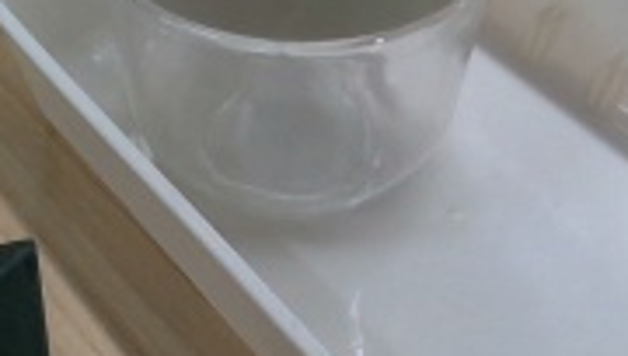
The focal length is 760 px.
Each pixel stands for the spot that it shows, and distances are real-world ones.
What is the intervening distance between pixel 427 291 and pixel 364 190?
0.029m

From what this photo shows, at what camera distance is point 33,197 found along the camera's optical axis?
19.7 centimetres

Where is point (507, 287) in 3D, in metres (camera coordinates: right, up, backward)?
(0.047, -0.027, -0.183)

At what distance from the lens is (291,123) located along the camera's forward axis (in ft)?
0.502

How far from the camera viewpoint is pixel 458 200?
198mm

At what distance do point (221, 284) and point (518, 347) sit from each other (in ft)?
0.248

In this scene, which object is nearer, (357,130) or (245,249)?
(357,130)

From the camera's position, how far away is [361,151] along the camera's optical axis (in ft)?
0.538

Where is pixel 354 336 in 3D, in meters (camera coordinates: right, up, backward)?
(0.009, -0.037, -0.173)

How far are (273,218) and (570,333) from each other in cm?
7.6

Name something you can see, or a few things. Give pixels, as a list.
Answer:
- white tray (280, 291)
- clear glass jar (298, 5)

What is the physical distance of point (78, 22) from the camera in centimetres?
21.4

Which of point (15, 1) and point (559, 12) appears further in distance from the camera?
point (559, 12)

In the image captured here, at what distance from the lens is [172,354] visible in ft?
0.563

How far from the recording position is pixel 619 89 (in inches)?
8.32

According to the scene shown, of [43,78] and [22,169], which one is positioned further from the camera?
[22,169]

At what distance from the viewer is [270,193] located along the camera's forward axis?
17.4 cm

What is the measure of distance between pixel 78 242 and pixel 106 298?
0.018m
